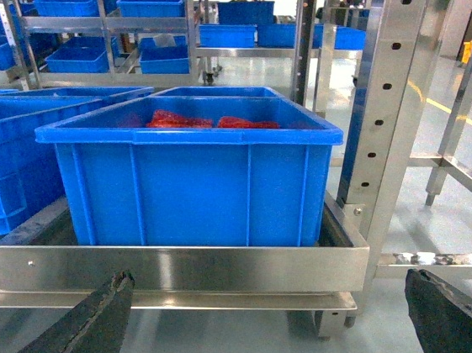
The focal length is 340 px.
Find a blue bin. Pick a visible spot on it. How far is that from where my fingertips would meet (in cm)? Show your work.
Where the fingertips would meet: pixel (266, 285), depth ≈ 10.1 cm
Blue bin: pixel (144, 187), depth ≈ 41.7 cm
Forward = object depth − fingertip depth = 41.7 − 10.1 = 31.6 cm
Right of the fingertips ≈ -12.3 cm
Down from the fingertips ≈ -5.0 cm
Straight-line distance = √(forward² + right² + down²) = √(31.6² + (-12.3)² + (-5.0)²) = 34.3 cm
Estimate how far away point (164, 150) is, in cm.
39.5
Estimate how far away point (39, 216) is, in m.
0.519
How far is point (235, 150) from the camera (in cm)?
39.4
